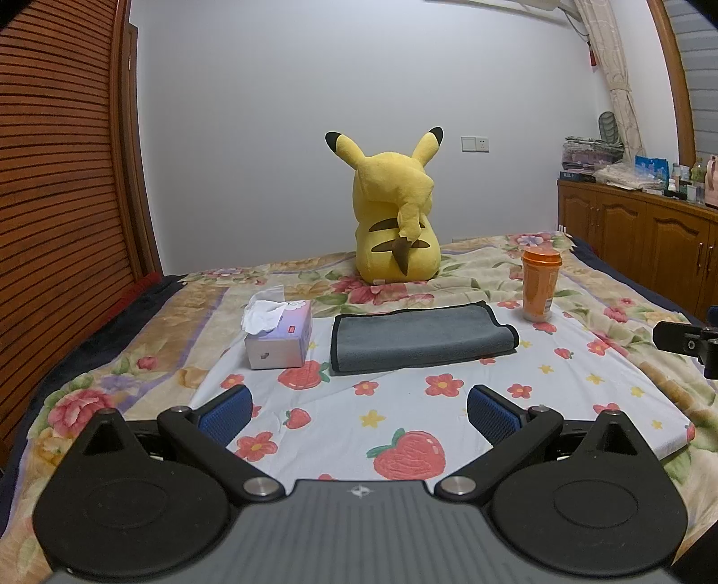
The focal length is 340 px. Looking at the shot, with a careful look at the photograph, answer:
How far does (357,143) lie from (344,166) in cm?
15.1

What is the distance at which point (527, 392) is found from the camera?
15.82 inches

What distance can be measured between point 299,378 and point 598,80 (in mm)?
2511

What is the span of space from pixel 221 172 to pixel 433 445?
1.82m

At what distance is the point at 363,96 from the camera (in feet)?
5.08

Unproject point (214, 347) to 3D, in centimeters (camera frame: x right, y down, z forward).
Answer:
(-29.6, 7.3, 61.7)

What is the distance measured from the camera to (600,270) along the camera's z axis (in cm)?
88.1

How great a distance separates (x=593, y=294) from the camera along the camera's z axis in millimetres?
725

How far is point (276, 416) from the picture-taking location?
0.41 m

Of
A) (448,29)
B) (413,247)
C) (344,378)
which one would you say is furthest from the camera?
(448,29)

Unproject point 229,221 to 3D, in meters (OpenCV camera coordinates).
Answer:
(-0.760, -0.509, 1.760)

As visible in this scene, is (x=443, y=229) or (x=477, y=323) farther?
(x=443, y=229)

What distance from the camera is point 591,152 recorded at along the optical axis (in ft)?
4.63

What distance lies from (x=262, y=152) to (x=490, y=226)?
54.71 inches

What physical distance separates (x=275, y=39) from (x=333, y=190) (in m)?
0.99

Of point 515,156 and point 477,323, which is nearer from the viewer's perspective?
point 477,323

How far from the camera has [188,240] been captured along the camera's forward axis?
177.7cm

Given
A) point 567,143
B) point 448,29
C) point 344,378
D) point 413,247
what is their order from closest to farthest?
point 344,378, point 413,247, point 448,29, point 567,143

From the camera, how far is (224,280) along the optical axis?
984 millimetres

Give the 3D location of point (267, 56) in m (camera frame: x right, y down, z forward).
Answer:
(-0.530, -1.408, 1.400)

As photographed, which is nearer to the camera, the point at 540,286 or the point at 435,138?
the point at 540,286

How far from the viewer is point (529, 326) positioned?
1.875 feet

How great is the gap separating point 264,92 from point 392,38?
2.573 feet
